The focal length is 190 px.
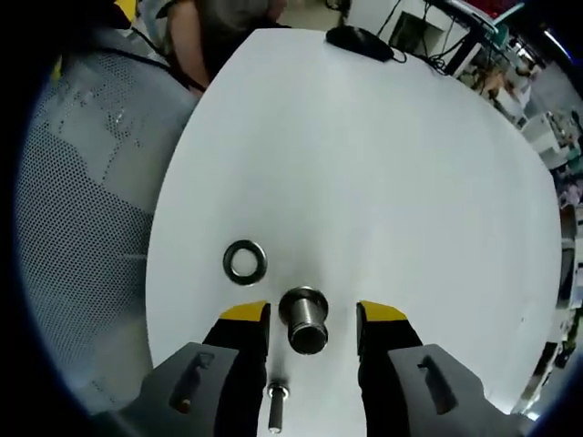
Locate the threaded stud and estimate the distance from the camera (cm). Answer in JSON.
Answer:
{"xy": [305, 320], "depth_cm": 8.5}

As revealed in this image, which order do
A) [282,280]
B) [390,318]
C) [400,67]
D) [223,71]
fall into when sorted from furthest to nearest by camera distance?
[400,67] > [223,71] > [282,280] > [390,318]

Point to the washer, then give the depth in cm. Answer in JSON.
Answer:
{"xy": [245, 262], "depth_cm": 14.8}

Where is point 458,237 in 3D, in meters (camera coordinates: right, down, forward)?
(0.174, 0.020, 0.165)

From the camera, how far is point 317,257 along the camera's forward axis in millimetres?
153

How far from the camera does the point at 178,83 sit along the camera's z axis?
151mm

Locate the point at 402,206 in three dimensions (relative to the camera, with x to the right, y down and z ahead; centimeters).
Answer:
(9.4, -1.3, 16.6)

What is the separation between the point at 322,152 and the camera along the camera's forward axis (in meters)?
0.171

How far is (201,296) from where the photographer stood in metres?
0.141

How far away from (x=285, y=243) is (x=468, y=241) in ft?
0.687

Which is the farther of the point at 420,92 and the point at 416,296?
the point at 420,92

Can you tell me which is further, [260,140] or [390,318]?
[260,140]

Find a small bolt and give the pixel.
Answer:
(275,402)

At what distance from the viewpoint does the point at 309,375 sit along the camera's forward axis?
13.1 cm

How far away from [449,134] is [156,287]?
39.6 cm

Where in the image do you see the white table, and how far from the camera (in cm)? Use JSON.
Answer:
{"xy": [383, 183], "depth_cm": 16.9}

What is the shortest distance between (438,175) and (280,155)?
0.175 metres

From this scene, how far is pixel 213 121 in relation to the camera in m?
0.174

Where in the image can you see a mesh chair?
[82,209]

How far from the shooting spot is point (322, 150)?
17.1 centimetres

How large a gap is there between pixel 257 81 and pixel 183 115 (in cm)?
10.0

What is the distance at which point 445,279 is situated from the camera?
155mm
